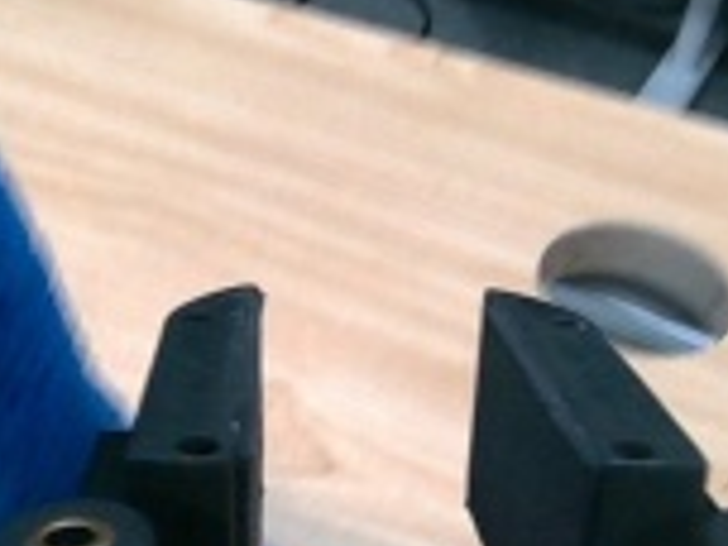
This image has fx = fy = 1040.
As far as I can tell, the surface at <155, 529> is eight centimetres from the camera.
In this image, the depth of the surface at <629, 452> is roughly eight centimetres.
The camera is separated from the surface at <428, 261> by twenty-seven centimetres.
